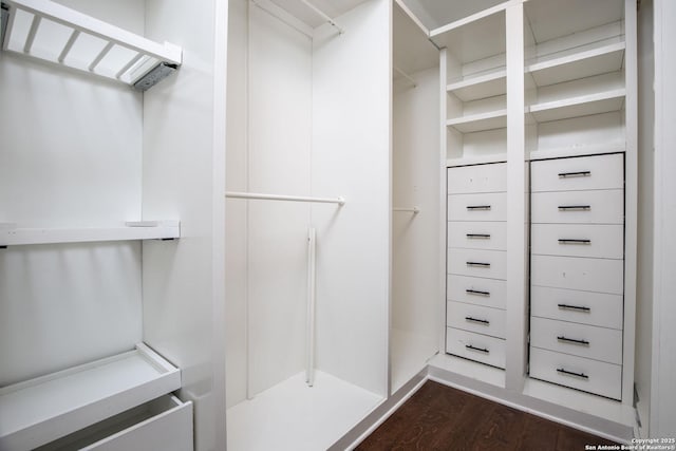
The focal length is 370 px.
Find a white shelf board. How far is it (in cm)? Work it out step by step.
Pixel: (578, 64)
Endpoints: (531, 75), (623, 54)
Size in pixels = sqrt((623 - 531)^2 + (75 - 54)^2) = 94 px
Real size: about 51.9 cm
Distance = focal length * real size / size in pixels = 370 * 51.9 / 94 = 204.3 cm
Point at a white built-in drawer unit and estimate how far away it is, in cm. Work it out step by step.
Pixel: (578, 273)
Endpoints: (576, 158), (578, 389)
Size in pixels = sqrt((578 - 576)^2 + (389 - 158)^2) = 231 px
Real size: about 123.4 cm
Distance = focal length * real size / size in pixels = 370 * 123.4 / 231 = 197.7 cm
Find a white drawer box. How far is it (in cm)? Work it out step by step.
Pixel: (578, 173)
Endpoints: (530, 176), (623, 170)
Size in pixels = sqrt((623 - 530)^2 + (176 - 170)^2) = 93 px
Real size: about 49.8 cm
Distance = focal length * real size / size in pixels = 370 * 49.8 / 93 = 198.1 cm
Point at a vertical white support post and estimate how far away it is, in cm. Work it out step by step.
Pixel: (312, 306)
Endpoints: (310, 384), (312, 228)
Size in pixels = sqrt((312 - 310)^2 + (384 - 228)^2) = 156 px
Real size: about 86.4 cm
Distance = focal length * real size / size in pixels = 370 * 86.4 / 156 = 204.9 cm
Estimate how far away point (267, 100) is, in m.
1.979
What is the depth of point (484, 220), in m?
2.277
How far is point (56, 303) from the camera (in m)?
1.376
